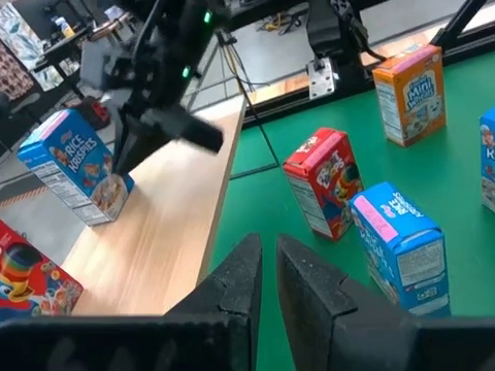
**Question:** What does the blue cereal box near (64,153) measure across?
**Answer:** Around 7.9 cm, I'd say.

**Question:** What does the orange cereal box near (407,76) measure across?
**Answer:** Around 8.4 cm, I'd say.

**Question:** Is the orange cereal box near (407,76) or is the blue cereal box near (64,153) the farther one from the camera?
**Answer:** It would be the orange cereal box.

